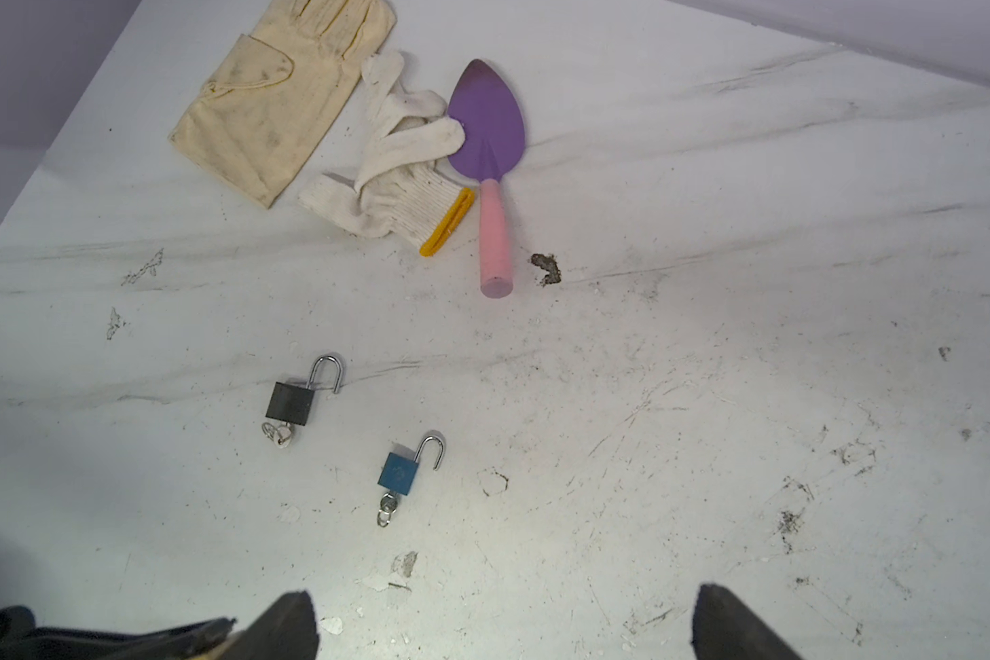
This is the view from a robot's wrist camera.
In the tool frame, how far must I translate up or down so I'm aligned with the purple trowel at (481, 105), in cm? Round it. You'd move 9 cm up.
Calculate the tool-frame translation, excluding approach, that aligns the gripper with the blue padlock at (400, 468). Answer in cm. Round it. Move the gripper 7 cm to the left and 15 cm down.
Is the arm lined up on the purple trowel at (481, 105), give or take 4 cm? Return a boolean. false
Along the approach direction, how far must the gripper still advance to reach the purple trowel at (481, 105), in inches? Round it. 16 in.
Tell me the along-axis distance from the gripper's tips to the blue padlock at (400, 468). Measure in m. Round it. Roughly 0.22 m.
